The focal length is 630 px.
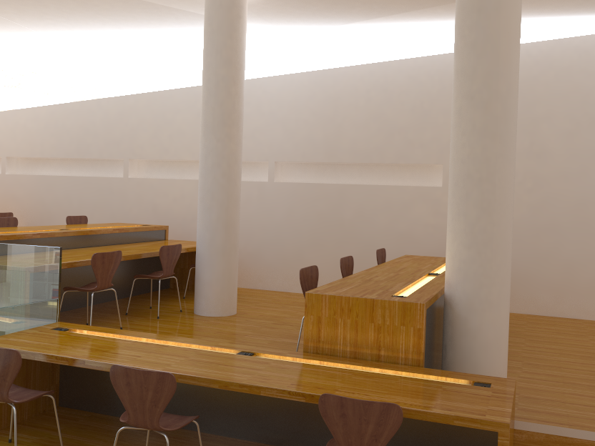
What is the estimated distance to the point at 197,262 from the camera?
6.35 m

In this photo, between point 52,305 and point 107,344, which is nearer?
point 107,344

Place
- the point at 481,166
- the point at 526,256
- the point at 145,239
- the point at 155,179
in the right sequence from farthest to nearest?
the point at 155,179 > the point at 145,239 > the point at 526,256 > the point at 481,166

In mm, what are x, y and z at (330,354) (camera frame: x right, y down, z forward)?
(204, 821, 3977)

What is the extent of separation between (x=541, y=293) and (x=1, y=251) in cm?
537

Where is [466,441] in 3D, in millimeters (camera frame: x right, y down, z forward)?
(964, 1244, 3635)

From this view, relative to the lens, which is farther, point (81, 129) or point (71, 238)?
point (81, 129)

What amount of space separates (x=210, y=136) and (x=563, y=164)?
3.79m

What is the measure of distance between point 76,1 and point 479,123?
5.24m

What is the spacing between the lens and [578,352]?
5.27m

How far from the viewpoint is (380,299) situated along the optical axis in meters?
3.85

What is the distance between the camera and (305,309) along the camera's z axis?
402 centimetres

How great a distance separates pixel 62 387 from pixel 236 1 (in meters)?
3.85

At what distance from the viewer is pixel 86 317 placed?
567 centimetres

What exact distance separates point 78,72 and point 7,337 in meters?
6.01

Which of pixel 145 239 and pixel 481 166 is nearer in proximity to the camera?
pixel 481 166

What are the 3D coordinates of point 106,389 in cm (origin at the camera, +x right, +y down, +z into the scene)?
(-134, 117, 452)

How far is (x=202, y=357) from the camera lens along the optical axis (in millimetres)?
3827

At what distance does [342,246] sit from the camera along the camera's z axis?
775cm

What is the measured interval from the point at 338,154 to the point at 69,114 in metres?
4.12

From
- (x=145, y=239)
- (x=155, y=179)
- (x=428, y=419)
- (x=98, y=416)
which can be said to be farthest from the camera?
(x=155, y=179)

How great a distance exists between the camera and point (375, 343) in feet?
12.7

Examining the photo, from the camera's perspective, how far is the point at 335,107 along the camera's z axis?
7.73 m
